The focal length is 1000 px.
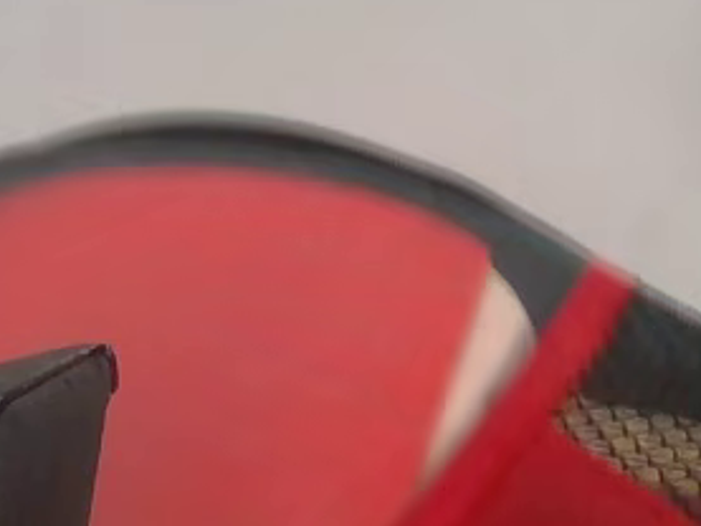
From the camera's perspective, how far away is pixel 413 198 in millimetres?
239

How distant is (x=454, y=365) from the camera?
19.8 centimetres

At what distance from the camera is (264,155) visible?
0.256m

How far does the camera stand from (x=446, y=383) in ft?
0.639

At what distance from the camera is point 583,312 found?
0.653 ft

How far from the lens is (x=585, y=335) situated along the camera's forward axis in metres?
0.194

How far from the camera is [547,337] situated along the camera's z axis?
0.640ft
